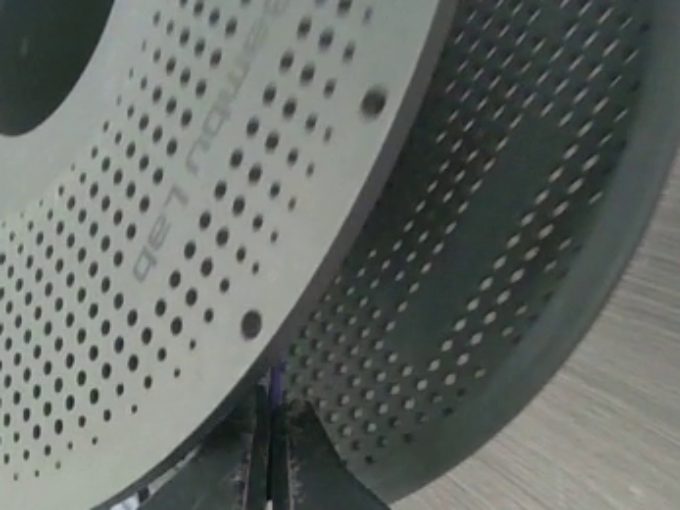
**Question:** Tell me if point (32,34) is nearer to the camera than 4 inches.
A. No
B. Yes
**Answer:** A

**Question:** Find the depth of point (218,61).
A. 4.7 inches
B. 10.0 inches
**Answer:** A

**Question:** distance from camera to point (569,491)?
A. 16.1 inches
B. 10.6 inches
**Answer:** A

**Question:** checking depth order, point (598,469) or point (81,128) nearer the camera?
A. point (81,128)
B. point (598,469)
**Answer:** A

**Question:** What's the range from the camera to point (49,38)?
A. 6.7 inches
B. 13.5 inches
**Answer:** A

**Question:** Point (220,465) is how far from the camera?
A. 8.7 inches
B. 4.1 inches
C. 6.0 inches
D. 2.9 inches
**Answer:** B

